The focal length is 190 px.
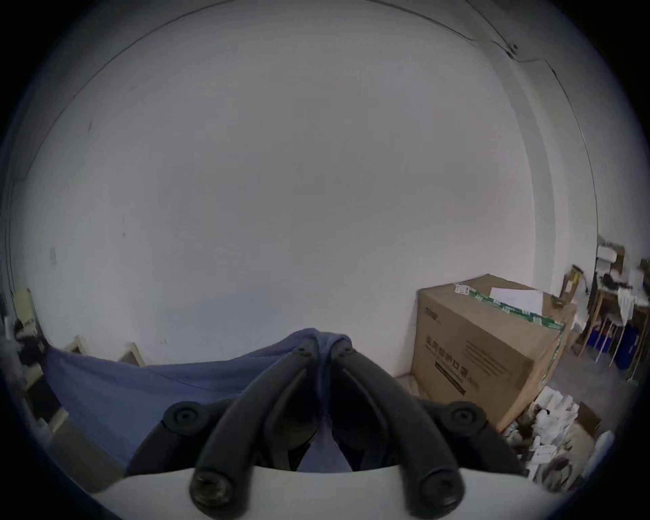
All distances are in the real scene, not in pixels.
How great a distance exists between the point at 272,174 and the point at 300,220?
20.3cm

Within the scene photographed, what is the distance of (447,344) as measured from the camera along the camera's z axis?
609 mm

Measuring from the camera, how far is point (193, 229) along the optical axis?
0.63m

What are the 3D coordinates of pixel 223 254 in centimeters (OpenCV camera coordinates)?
(-38.5, -2.2, 66.7)

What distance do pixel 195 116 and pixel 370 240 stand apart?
92.8cm

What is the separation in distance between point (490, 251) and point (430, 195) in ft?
1.76

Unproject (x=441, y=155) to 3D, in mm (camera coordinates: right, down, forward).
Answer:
(550, -494, 709)

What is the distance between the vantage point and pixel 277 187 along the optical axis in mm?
658

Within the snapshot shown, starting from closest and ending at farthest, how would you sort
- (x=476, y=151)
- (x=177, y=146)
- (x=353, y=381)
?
1. (x=353, y=381)
2. (x=177, y=146)
3. (x=476, y=151)

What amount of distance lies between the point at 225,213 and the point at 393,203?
2.166 feet

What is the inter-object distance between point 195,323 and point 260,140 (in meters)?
0.80

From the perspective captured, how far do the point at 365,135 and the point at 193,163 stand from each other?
2.300 ft

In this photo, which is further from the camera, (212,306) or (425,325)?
(425,325)

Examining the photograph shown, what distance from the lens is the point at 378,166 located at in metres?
0.69

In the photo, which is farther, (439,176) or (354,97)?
(439,176)

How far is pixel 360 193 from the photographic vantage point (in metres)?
0.70

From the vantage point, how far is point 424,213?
0.75 metres

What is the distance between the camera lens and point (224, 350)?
2.381 feet

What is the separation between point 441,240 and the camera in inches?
30.90

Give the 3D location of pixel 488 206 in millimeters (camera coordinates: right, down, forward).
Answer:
(897, -295, 774)

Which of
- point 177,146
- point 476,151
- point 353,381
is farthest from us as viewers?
point 476,151

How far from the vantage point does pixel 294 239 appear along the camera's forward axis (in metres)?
0.70

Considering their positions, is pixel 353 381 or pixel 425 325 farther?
pixel 425 325
